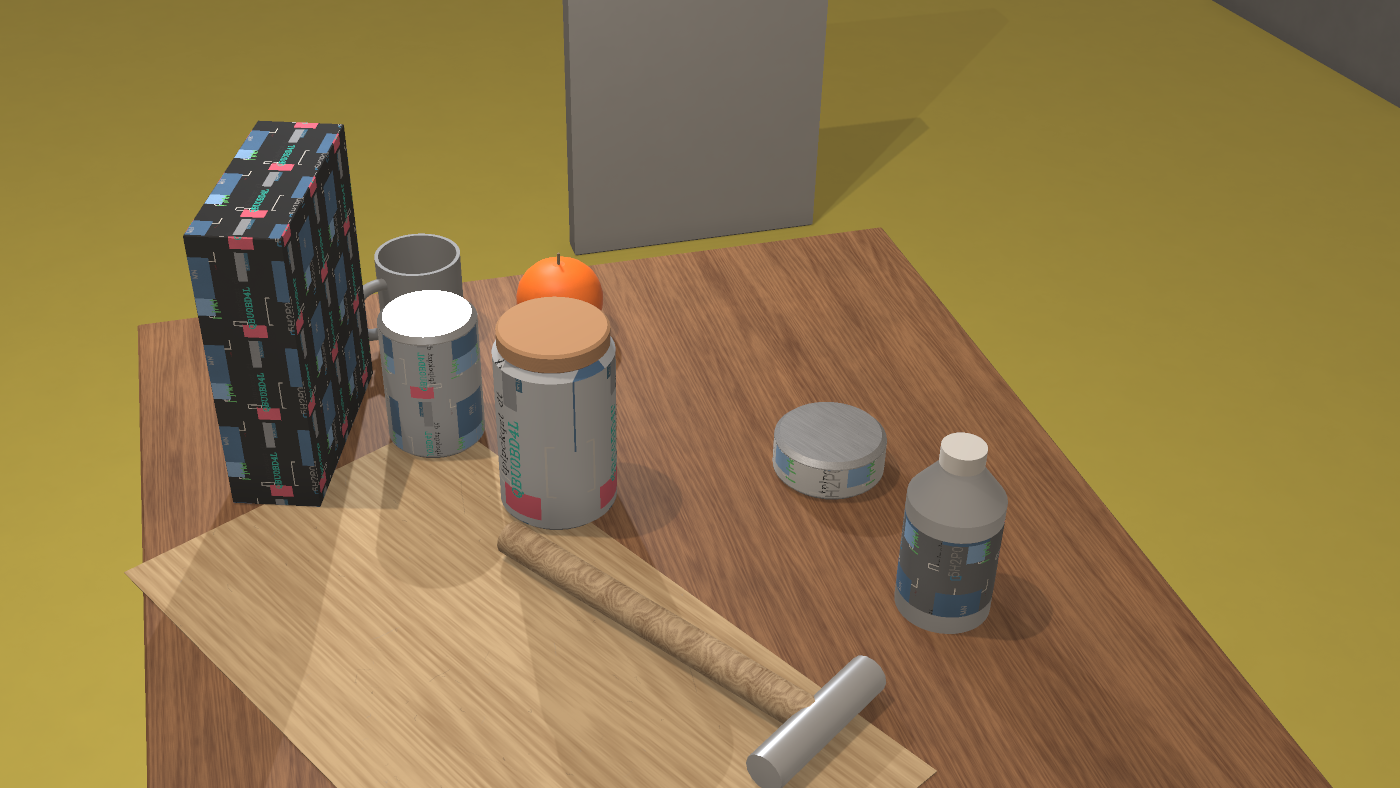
What distance is there between the spot at pixel column 926, row 4 and the spot at pixel column 959, row 448?
A: 6.19 m
B: 2.96 m
C: 1.42 m
D: 0.68 m
B
How far away does the can near column 432, row 373 sit from the point where this was shot?
A: 1.16 m
B: 0.26 m
C: 2.43 m
D: 0.55 m
A
What distance is there between the can near column 432, row 373 and the jar near column 555, row 412?
A: 0.08 m
B: 0.05 m
C: 0.13 m
C
How far is the hammer near column 712, row 659 from me, looking through this camera?
A: 2.11 m
B: 4.42 m
C: 1.01 m
D: 0.48 m
C
In this picture, how far from the camera is the spot at pixel column 445, row 426?
A: 1.19 m
B: 2.43 m
A
Let me check the distance from the spot at pixel column 762, row 102 to the hammer near column 712, row 659.
A: 6.22 m
B: 3.37 m
C: 1.83 m
C
